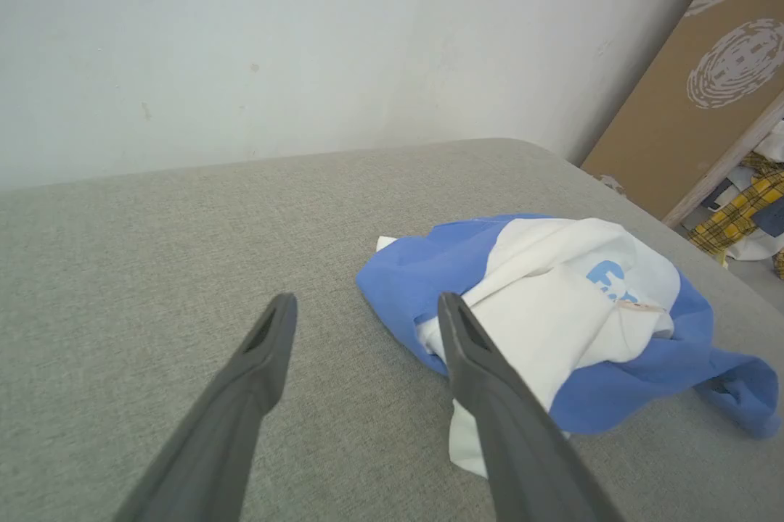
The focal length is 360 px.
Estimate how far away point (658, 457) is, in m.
0.207
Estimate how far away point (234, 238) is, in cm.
25.5
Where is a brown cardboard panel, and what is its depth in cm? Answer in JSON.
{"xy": [709, 87], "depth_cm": 68.5}
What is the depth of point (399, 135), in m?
0.619
